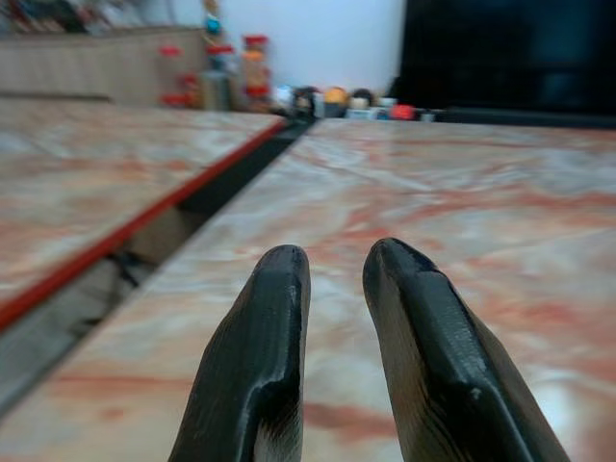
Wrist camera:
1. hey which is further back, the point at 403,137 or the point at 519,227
The point at 403,137.
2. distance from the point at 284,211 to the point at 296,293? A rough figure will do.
41 centimeters.
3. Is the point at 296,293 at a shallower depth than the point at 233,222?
Yes.
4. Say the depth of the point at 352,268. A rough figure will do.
36 centimeters.
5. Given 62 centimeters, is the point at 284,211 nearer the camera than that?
Yes.
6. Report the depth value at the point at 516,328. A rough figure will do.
29 centimeters.
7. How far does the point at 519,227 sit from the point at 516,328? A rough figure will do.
17 centimeters.
